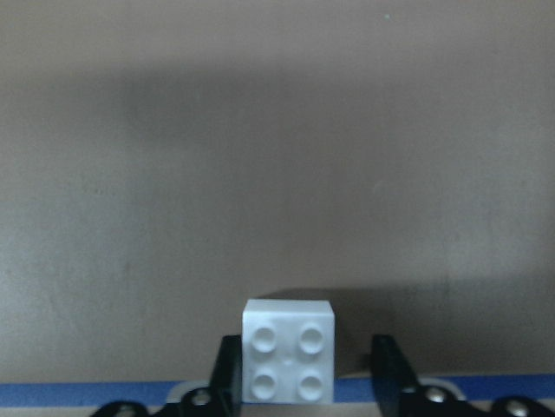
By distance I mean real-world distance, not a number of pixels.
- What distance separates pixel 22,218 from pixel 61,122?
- 42 mm.
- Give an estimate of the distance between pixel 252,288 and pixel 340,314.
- 36 mm.
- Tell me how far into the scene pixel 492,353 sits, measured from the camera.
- 157 mm.
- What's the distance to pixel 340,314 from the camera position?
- 159 mm.
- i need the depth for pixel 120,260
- 161 mm.
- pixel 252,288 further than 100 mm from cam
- Yes.
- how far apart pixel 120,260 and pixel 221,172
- 54 mm.
